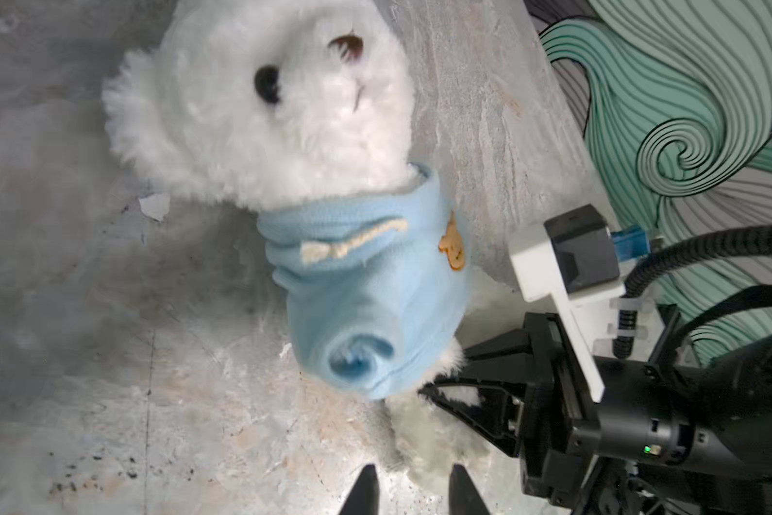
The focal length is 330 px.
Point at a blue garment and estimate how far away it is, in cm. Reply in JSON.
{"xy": [376, 305], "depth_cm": 15.4}
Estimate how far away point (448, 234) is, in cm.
19.4
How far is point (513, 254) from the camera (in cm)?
15.8
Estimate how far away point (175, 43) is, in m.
0.132
